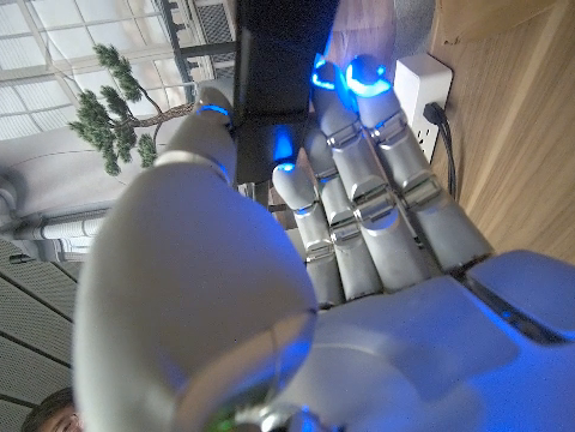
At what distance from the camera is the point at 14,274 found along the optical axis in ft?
4.22

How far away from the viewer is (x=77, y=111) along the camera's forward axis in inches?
17.19

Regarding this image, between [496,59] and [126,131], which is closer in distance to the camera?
[496,59]

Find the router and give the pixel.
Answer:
(284,72)

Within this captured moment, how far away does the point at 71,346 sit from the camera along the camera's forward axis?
150.9 cm

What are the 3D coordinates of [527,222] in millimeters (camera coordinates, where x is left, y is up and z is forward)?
(-242, -6, 260)

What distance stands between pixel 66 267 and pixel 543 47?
6.699ft

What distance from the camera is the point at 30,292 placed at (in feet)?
4.41

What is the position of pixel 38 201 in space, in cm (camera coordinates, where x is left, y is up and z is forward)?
(48.4, 2.6, 53.7)

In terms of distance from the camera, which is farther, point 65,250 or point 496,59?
point 65,250

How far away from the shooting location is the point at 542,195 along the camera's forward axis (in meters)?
0.24

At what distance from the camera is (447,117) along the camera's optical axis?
356 mm

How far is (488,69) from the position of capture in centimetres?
28.1

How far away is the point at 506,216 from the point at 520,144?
0.07 m

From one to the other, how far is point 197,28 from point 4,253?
1515 millimetres

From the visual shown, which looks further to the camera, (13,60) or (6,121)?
(6,121)

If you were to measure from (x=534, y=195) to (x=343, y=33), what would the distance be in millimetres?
305

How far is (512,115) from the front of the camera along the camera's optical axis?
0.26 metres
